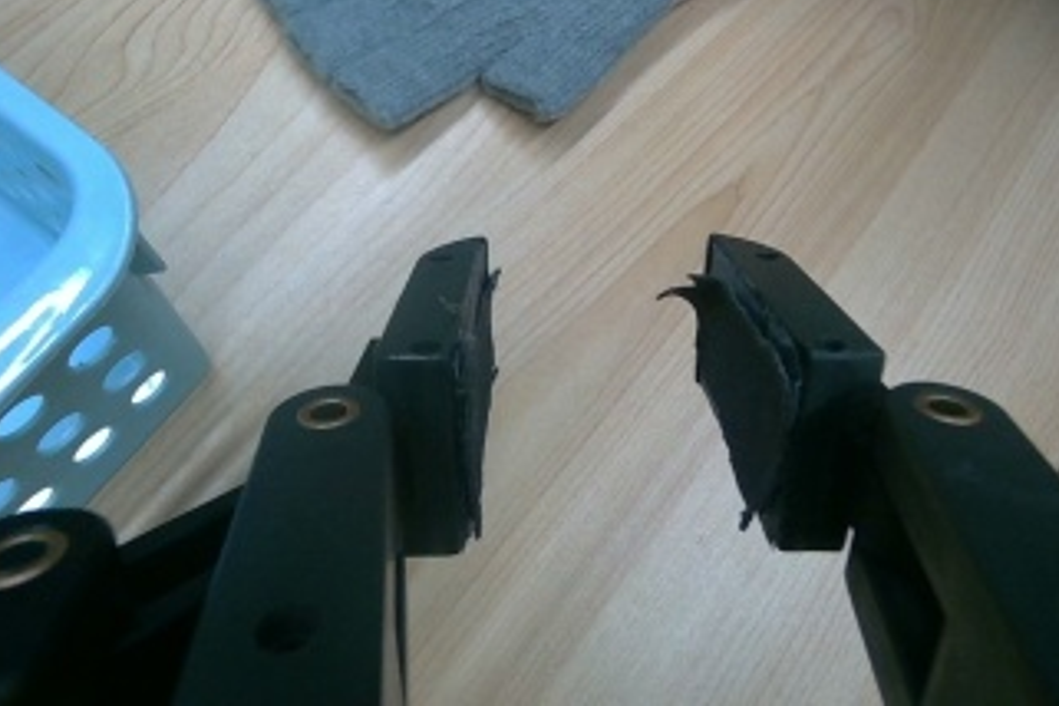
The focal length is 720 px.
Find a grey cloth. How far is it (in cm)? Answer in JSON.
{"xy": [427, 4], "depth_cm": 21.9}
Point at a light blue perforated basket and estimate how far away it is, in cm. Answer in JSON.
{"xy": [28, 357], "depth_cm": 9.2}
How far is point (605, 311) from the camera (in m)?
0.198
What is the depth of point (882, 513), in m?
0.074
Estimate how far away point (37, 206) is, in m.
0.153
